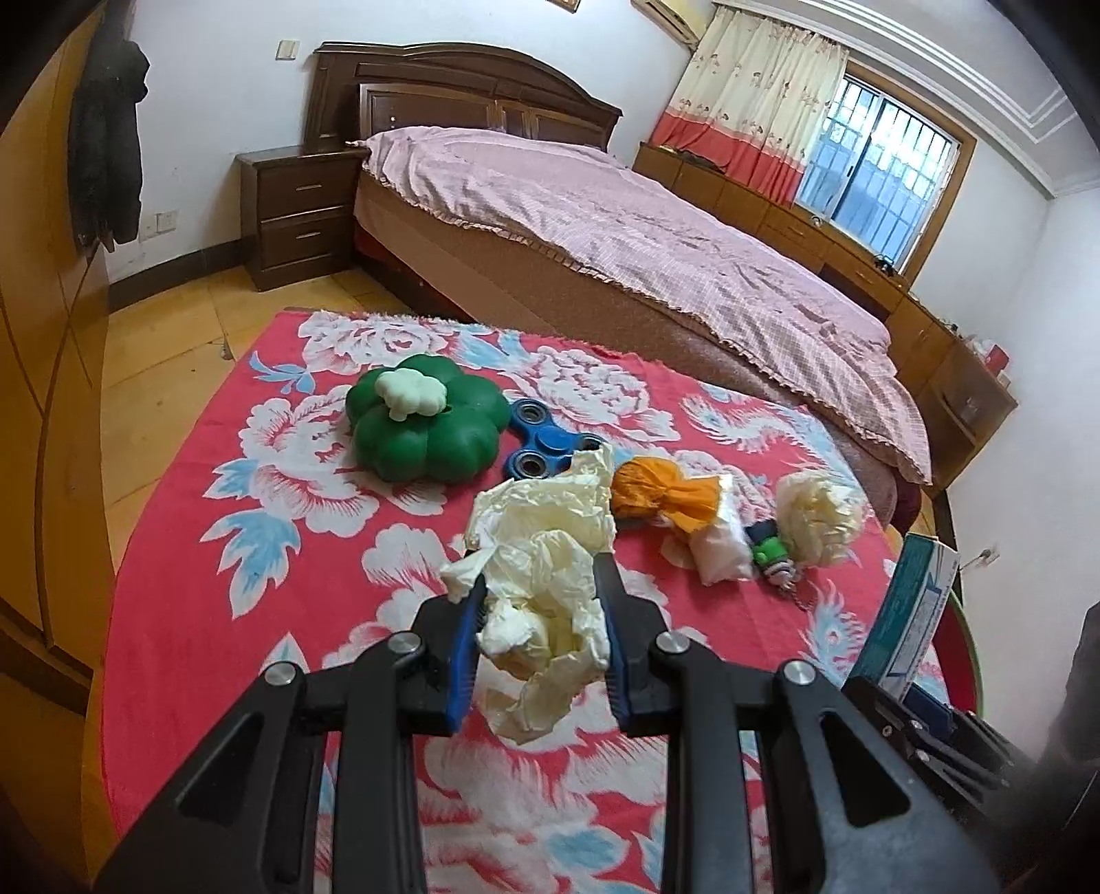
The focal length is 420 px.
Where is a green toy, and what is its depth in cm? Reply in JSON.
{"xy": [448, 448], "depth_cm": 21.0}
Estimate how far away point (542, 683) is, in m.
0.09
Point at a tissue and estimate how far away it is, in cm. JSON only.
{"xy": [536, 532], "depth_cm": 10.9}
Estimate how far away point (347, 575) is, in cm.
17.1
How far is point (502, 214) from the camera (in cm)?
94.4
